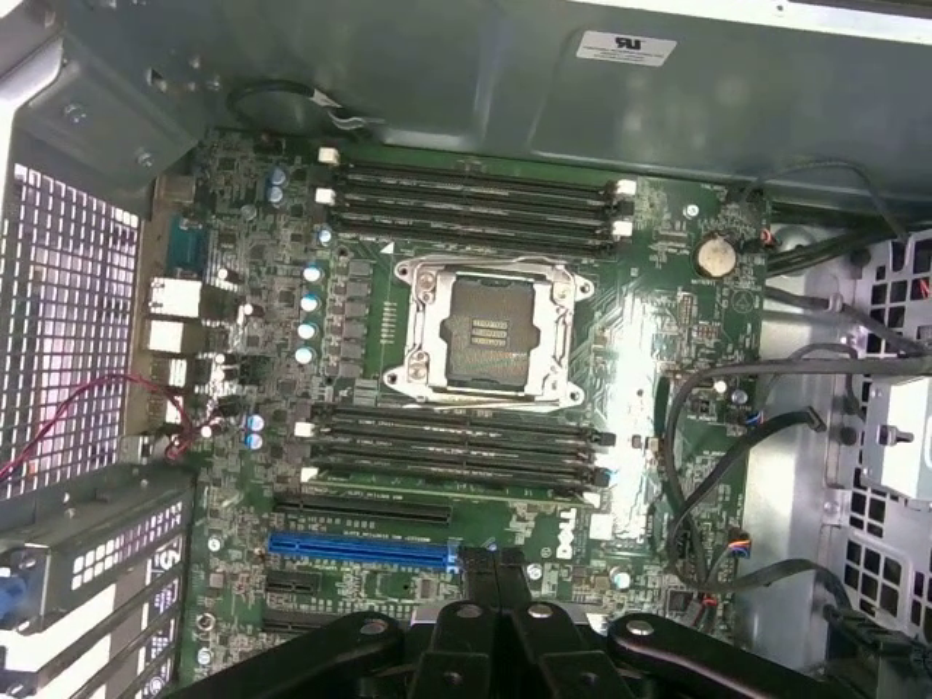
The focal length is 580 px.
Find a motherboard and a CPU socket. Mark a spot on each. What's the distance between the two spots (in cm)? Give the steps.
Motherboard: at (428, 350), depth ≈ 29.5 cm
CPU socket: at (490, 321), depth ≈ 30.0 cm
Gap across the image ≈ 3.5 cm
Depth gap = 30.0 - 29.5 = 0.5 cm
Distance = √(gap across the image² + depth gap²) = √(3.5² + 0.5²) = 3.5 cm
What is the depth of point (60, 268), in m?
0.21
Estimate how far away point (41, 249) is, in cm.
20.0
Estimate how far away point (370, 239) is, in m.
0.30
